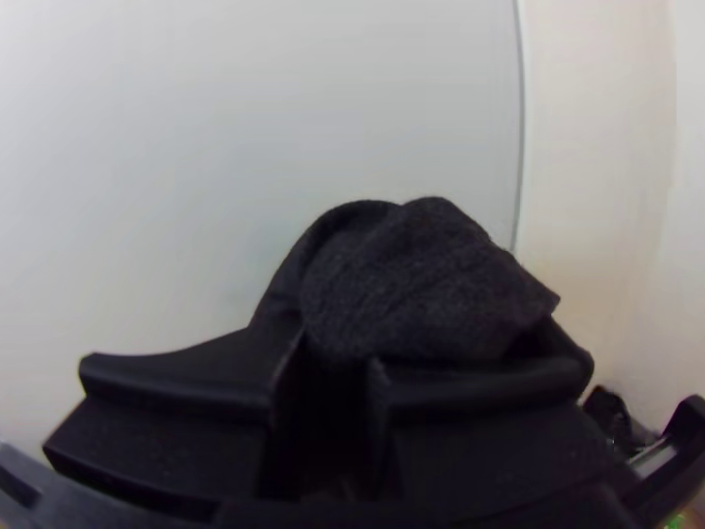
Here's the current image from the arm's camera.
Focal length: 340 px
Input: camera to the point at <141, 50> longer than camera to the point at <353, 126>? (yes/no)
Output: no
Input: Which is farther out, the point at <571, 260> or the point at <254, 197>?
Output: the point at <571, 260>
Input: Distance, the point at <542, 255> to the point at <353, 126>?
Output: ~15.2 inches
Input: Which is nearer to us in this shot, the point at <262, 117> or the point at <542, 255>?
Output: the point at <262, 117>
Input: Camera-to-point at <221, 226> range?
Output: ~14.4 inches
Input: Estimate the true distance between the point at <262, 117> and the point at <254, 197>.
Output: ~3.6 inches
